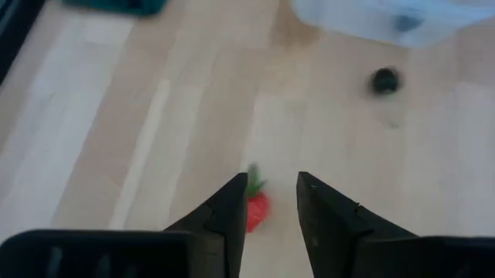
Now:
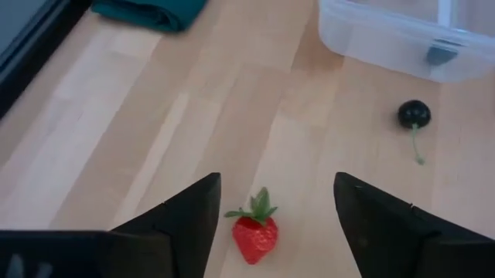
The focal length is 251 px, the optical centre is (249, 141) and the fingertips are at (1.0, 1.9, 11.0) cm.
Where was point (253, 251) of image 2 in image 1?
[250, 221]
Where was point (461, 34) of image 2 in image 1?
[426, 2]
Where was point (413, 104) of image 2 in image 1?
[382, 74]
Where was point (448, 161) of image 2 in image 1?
[418, 122]
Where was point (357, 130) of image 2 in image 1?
[335, 100]
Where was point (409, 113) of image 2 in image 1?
[380, 81]
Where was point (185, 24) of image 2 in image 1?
[157, 6]
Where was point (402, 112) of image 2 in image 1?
[375, 80]
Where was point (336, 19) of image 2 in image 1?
out of view
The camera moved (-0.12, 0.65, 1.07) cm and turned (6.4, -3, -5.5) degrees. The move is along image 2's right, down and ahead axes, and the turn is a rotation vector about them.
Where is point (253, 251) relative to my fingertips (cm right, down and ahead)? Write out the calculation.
Same point in image 1: (250, 221)
Lens distortion: small
With the camera's turn undone = (250, 221) rotated by (-6.4, 3, 5.5) degrees = (254, 254)
Shift in y = 254 - 251 = 3 px, too small to triangulate
Estimated depth: about 17.1 cm
Right of the camera = (x - centre x) * depth / focal length = (253 - 249) * 17.1 / 251 = 0.3 cm
Down from the camera = (y - centre y) * depth / focal length = (251 - 141) * 17.1 / 251 = 7.5 cm
Offset = (right, down, depth) - fingertips = (0.3, 7.5, 17.1) - (1.0, 1.9, 11.0) = (-0.7, 5.6, 6.1) cm
Between the fingers? no
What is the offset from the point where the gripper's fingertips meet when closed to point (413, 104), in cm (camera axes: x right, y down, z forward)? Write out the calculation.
Same point in image 1: (382, 74)
Lens distortion: small, but the shift is too small to rely on once the turn is undone
Estimated depth: about 21.5 cm
Right of the camera: about 14.2 cm
Down from the camera: about -3.2 cm
Offset = (right, down, depth) - fingertips = (14.2, -3.2, 21.5) - (1.0, 1.9, 11.0) = (13.2, -5.1, 10.5) cm
Between the fingers? no
